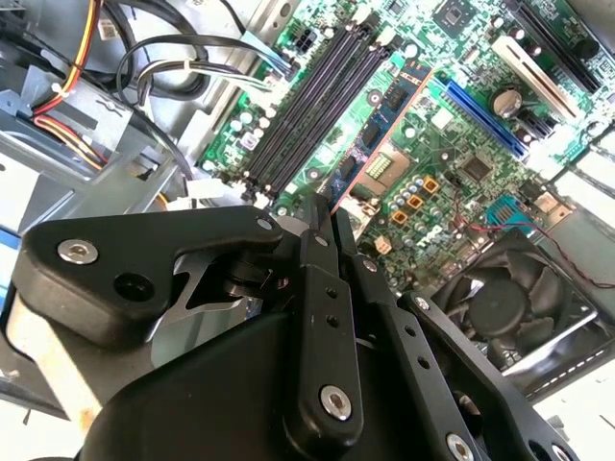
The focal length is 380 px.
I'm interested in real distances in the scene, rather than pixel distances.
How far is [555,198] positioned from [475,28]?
0.15 m

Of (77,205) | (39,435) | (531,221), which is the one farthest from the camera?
(39,435)

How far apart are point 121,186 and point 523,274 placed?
26.8 centimetres

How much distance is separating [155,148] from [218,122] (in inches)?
2.14

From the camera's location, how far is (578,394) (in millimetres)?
215

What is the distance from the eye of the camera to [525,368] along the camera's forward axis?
22.9 cm

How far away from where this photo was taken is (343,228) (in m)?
0.14

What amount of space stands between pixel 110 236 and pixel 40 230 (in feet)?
0.04

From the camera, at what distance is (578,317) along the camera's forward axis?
8.23 inches

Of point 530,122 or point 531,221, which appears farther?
point 531,221

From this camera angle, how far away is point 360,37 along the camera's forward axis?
24.9 cm

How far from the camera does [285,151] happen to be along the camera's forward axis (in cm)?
29.4

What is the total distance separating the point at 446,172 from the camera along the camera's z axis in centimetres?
31.2

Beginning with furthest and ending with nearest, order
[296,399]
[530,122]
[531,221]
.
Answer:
[531,221] > [530,122] > [296,399]

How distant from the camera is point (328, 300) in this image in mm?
87

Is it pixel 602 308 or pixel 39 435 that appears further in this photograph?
pixel 39 435

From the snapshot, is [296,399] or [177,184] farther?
[177,184]

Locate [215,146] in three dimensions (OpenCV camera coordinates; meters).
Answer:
(-0.071, -0.065, 0.296)

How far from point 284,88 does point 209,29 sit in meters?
0.07

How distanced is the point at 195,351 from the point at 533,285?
0.25 meters

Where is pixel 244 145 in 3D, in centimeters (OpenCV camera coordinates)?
(-4.7, -6.4, 28.9)

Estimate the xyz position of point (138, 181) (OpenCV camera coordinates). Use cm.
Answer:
(-10.9, -3.2, 24.6)

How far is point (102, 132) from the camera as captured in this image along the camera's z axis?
0.25 metres
